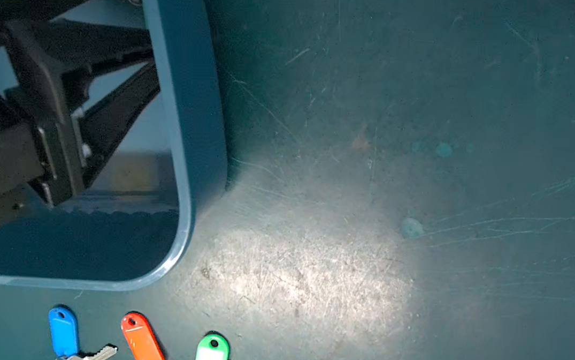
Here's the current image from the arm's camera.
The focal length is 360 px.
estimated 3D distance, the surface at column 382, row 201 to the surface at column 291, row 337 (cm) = 11.1
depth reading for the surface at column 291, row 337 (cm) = 24.3
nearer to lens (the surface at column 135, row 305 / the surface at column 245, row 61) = surface at column 245, row 61
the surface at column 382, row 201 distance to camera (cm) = 20.3
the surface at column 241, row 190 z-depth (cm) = 22.7
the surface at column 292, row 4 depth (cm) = 19.5
